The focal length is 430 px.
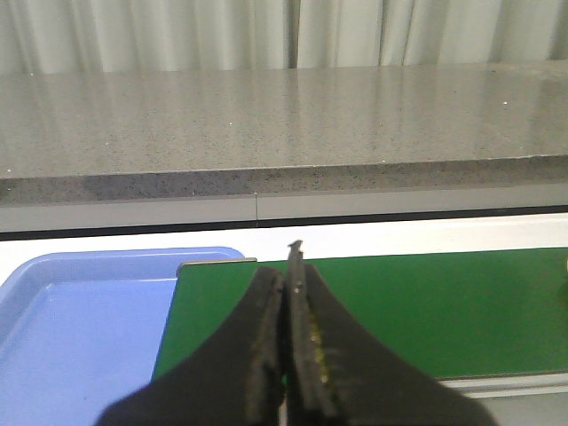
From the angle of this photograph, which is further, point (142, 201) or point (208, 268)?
point (142, 201)

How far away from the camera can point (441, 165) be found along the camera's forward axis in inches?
23.24

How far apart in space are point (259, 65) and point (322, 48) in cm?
17.1

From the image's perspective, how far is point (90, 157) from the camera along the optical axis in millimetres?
622

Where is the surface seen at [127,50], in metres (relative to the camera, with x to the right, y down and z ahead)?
(-0.404, -0.367, 1.124)

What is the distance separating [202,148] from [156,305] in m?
0.26

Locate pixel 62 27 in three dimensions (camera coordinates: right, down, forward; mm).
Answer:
(-543, -406, 1072)

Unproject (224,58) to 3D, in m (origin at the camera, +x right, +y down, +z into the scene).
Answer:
(-0.152, -0.344, 1.111)

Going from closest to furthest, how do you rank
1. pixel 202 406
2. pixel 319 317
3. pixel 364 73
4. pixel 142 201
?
pixel 202 406, pixel 319 317, pixel 142 201, pixel 364 73

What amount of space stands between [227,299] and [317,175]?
25.0 centimetres

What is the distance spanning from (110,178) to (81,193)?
4.7cm

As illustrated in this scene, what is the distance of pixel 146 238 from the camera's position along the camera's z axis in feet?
1.98

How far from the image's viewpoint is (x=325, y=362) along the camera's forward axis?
71 millimetres

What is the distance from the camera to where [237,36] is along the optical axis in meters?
1.10

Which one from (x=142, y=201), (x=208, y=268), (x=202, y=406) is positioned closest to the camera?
(x=202, y=406)

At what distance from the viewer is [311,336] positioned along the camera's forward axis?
0.08 metres

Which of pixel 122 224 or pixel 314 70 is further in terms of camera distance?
pixel 314 70

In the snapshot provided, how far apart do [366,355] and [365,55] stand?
114.4cm

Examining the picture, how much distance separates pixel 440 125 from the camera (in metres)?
0.72

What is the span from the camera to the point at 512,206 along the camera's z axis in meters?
0.64

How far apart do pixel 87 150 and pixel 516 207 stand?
63.3 cm

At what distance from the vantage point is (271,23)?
42.61 inches

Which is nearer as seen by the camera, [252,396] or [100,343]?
[252,396]
